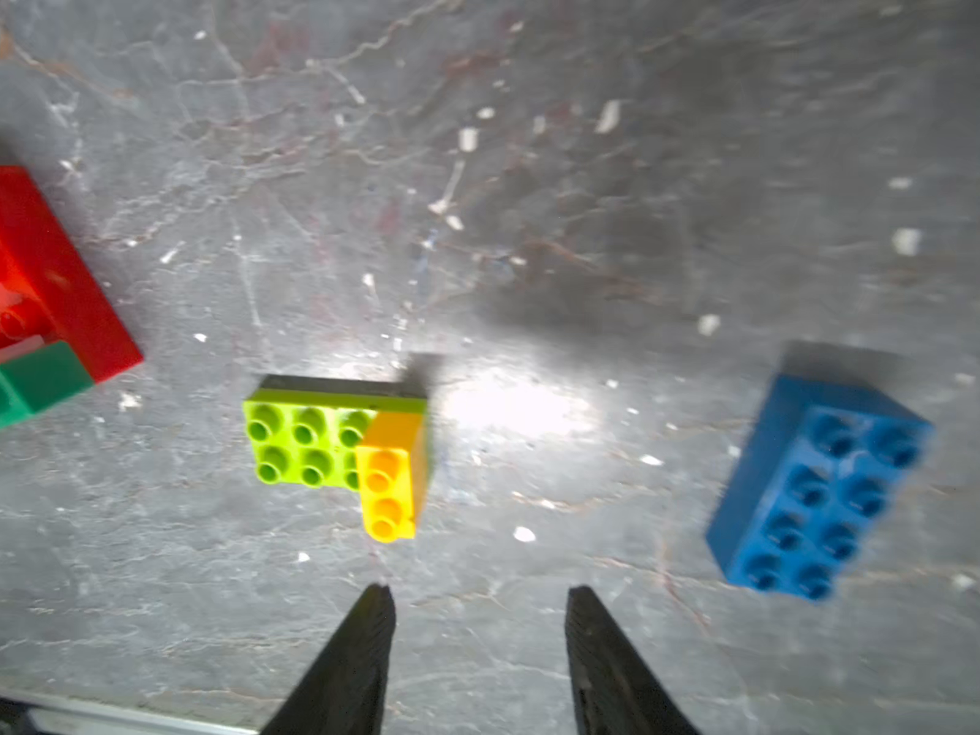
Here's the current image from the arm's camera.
If the image is turned a quarter turn counterclockwise, does the yellow brick seen at (390, 482) end up lower or higher than the blue brick seen at (820, 491)? Answer: Lower.
If this image were projected onto a thin screen and watched from in front of the screen, would the blue brick seen at (820, 491) appear to the right or left of the lime-green brick seen at (301, 431)? Answer: Right.
Which side edge, left or right, could the lime-green brick seen at (301, 431) reach with the shorter sideways trip? Answer: Left.
